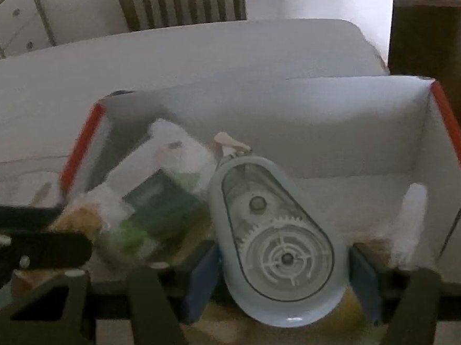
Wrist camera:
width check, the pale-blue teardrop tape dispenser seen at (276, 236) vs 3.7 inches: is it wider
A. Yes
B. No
B. No
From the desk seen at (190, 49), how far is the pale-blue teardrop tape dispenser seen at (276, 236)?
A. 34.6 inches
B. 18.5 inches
B. 18.5 inches
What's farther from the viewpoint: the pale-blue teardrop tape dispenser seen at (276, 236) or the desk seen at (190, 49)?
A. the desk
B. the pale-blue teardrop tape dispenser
A. the desk
